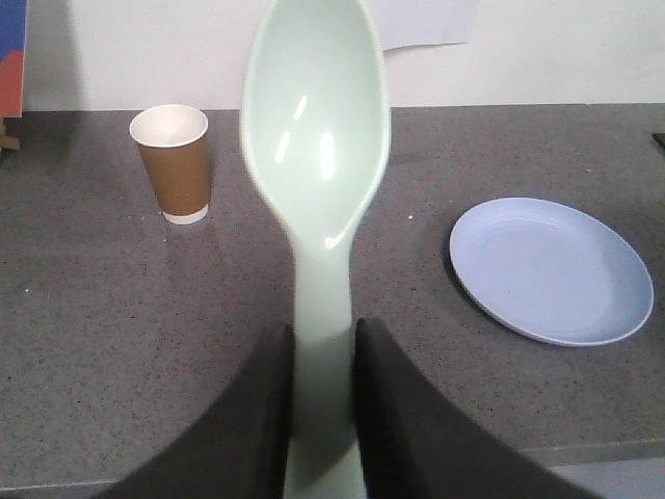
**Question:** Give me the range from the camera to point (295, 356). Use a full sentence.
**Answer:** The estimated depth of point (295, 356) from the camera is 11.3 cm.

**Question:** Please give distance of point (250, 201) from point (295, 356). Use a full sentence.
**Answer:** distance from point (250, 201) to point (295, 356) is roughly 59.5 cm

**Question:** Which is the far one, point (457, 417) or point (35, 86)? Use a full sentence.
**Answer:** Comparing point (457, 417) with point (35, 86), the object at greater depth is point (35, 86).

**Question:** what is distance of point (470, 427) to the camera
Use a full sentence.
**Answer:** From where the picture was taken, point (470, 427) is about 7.6 cm away.

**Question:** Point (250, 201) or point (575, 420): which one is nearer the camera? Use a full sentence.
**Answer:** The nearer to the camera, of point (250, 201) and point (575, 420), is point (575, 420).

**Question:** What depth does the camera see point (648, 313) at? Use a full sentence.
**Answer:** The camera's distance to point (648, 313) comes out to 54.5 cm.

